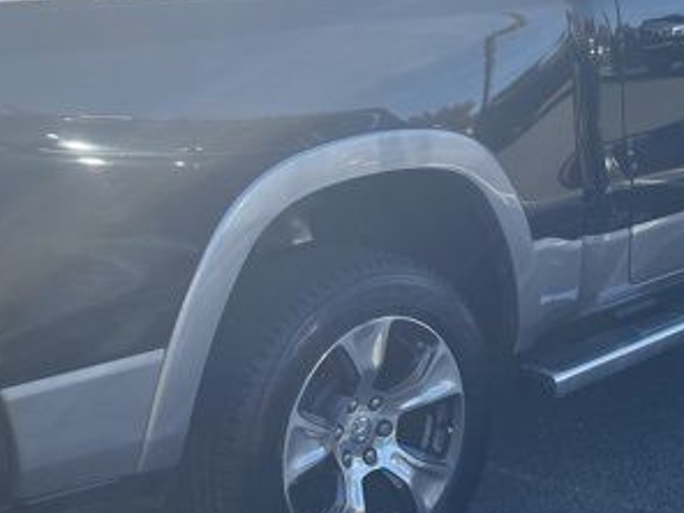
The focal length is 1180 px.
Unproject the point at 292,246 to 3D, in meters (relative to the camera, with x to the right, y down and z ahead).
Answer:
(-0.12, -0.03, 2.90)

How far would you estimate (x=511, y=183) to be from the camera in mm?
3068

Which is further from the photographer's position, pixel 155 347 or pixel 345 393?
pixel 345 393

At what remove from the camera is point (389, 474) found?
120 inches

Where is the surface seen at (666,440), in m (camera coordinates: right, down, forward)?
(1.07, 0.60, 3.91)

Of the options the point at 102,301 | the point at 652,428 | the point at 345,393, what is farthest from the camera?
the point at 652,428

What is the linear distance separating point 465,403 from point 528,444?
93 cm

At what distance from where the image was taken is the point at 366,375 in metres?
2.90

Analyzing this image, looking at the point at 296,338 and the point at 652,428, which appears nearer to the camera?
the point at 296,338

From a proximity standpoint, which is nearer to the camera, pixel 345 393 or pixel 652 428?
pixel 345 393

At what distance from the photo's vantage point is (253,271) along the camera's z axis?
277 centimetres

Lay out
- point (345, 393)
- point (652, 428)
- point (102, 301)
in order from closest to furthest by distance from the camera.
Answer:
1. point (102, 301)
2. point (345, 393)
3. point (652, 428)

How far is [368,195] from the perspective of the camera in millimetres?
3018

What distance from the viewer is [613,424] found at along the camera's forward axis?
13.3ft

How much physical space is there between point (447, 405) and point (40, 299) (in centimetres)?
123

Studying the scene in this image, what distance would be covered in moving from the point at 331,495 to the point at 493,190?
0.88 metres

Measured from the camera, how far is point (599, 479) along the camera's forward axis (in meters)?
3.66

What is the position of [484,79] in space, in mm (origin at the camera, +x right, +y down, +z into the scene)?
(361, -450, 2980)

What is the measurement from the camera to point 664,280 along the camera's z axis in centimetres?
368

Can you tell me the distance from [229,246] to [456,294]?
77cm

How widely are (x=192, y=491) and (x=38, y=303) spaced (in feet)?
2.23

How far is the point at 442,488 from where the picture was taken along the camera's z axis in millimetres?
3118

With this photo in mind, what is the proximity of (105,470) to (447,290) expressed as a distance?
39.4 inches
